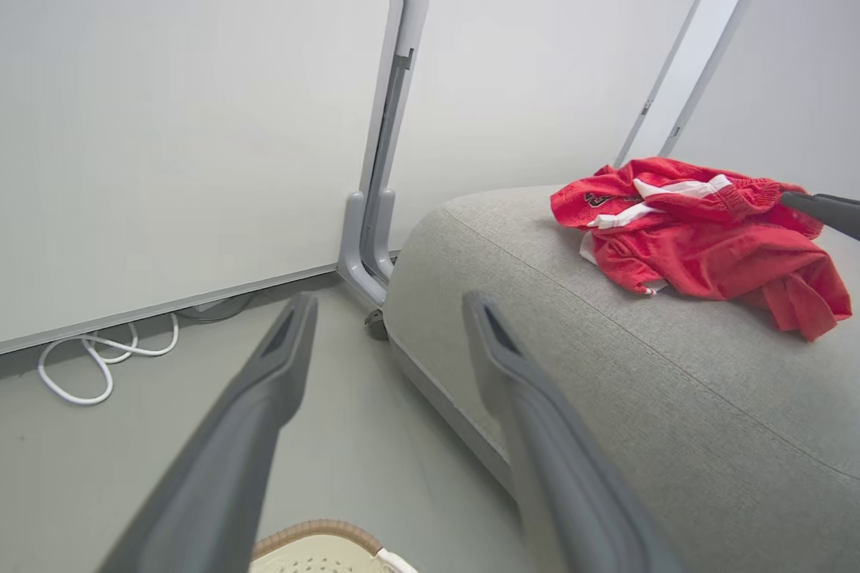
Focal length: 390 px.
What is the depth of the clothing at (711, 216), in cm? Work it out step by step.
Physical size ≈ 12.2 cm
Edges: (690, 296), (724, 171)
Apparent size = sqrt((724 - 690)^2 + (296 - 171)^2) = 130 px
Depth = focal length * physical size / apparent size = 390 * 12.2 / 130 = 36.6 cm
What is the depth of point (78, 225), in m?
0.491
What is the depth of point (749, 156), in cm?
114.6
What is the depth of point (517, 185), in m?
1.119
